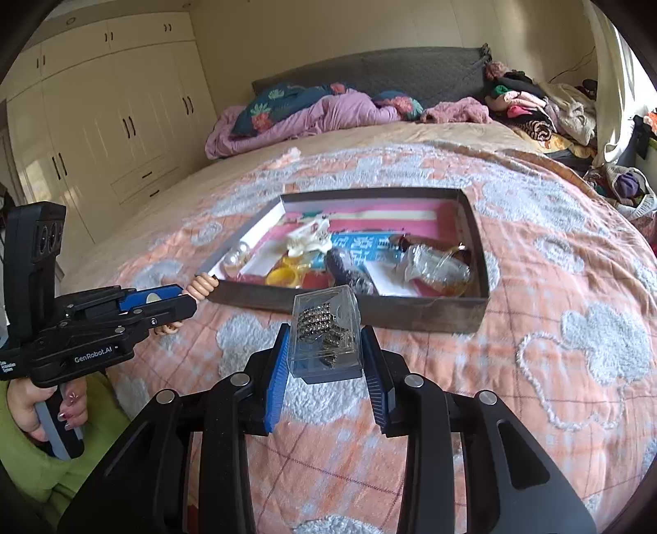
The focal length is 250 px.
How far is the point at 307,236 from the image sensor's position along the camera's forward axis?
0.288 m

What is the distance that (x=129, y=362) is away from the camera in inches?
9.23

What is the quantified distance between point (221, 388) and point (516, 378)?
0.632 feet

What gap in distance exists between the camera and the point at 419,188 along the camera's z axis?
1.117ft

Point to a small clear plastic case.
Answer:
(327,335)

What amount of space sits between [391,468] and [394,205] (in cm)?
33.7

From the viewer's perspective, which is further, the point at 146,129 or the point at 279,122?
the point at 146,129

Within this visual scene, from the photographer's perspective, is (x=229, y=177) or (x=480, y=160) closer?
(x=480, y=160)

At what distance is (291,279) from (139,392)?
22.4 cm

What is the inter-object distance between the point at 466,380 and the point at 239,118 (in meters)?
1.750

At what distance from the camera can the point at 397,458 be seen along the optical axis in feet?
0.411

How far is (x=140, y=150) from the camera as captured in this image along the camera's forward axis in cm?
166.4

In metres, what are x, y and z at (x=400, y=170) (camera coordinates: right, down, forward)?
(0.172, -0.229, 0.536)

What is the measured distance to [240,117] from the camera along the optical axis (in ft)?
4.484

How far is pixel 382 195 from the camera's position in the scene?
367 mm

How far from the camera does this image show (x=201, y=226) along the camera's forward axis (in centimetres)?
48.0

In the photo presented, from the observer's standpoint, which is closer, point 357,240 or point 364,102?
point 357,240

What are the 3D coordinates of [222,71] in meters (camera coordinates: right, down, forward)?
(-1.163, -2.229, 2.000)
